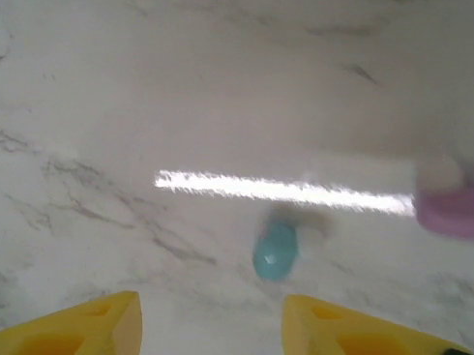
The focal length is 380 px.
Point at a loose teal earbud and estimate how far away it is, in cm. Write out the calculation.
Pixel: (275, 251)
Endpoints: (266, 279), (286, 218)
Size in the image = sqrt((286 - 266)**2 + (279 - 218)**2) = 64 px
Physical size ~ 2.3 cm
Depth = focal length * physical size / size in the image = 380 * 2.3 / 64 = 13.7 cm
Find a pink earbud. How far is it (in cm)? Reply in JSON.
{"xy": [459, 210], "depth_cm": 10.2}
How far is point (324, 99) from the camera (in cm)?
11.4
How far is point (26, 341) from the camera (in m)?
0.069
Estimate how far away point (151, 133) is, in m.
0.143
